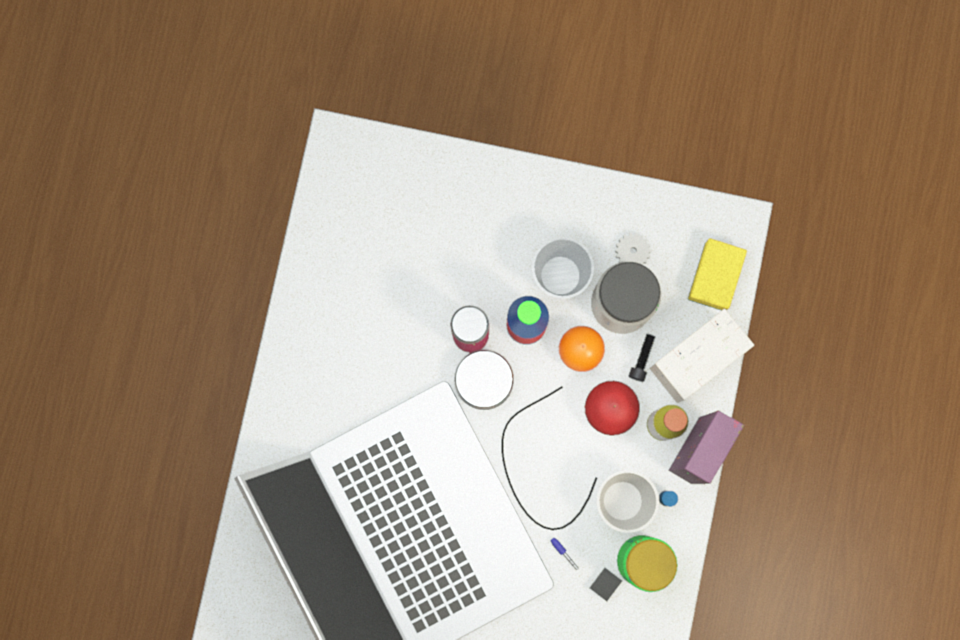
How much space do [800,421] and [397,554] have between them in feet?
3.717

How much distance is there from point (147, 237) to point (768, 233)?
4.109 ft

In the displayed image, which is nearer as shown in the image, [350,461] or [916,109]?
[350,461]

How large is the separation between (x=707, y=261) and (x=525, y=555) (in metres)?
0.490

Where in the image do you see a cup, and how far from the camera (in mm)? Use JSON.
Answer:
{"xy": [627, 501], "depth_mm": 2068}

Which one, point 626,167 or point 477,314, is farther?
point 626,167

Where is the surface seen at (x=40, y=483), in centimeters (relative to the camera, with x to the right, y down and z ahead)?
(-87.0, 32.4, 288.4)

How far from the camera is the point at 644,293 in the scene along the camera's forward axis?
1.978m

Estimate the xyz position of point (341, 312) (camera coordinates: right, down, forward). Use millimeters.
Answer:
(-200, -11, 2106)

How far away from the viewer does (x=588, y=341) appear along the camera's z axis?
203.9cm

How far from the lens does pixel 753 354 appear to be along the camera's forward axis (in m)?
2.906

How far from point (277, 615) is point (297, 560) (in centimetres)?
19.3

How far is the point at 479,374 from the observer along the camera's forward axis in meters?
2.059

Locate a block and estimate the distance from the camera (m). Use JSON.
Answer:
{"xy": [605, 584], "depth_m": 2.043}

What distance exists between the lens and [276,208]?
9.667 feet

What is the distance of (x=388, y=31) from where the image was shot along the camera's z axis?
9.804 ft

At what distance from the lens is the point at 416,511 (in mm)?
2060

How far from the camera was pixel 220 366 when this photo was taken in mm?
2910

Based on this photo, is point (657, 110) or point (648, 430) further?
point (657, 110)
